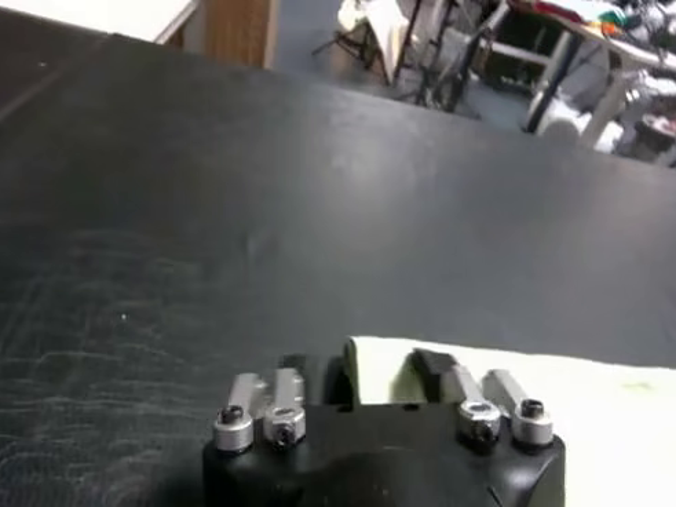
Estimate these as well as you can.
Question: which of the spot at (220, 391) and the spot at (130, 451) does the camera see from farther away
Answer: The spot at (220, 391) is deeper.

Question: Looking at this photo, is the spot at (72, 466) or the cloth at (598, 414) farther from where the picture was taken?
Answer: The more distant is the cloth at (598, 414).

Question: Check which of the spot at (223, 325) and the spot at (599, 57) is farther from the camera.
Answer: The spot at (599, 57) is farther.

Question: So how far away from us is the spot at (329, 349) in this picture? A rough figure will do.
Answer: 24 cm, roughly.

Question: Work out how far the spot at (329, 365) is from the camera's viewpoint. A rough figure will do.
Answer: It's roughly 23 cm from the lens.

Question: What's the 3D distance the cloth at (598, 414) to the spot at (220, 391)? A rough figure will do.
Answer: About 19 cm, straight-line.

